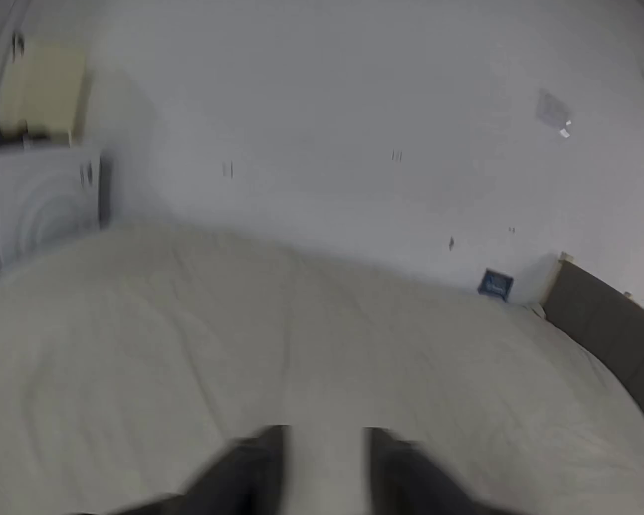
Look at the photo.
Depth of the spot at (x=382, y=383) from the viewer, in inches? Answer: 17.9 inches
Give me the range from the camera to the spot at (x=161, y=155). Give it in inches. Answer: 42.8 inches
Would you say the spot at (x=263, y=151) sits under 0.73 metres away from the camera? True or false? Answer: False
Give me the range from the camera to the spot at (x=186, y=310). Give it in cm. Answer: 51.7 centimetres
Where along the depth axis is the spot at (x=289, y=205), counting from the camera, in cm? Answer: 113.2 centimetres
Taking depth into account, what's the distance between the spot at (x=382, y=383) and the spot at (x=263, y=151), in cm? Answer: 95.8 centimetres
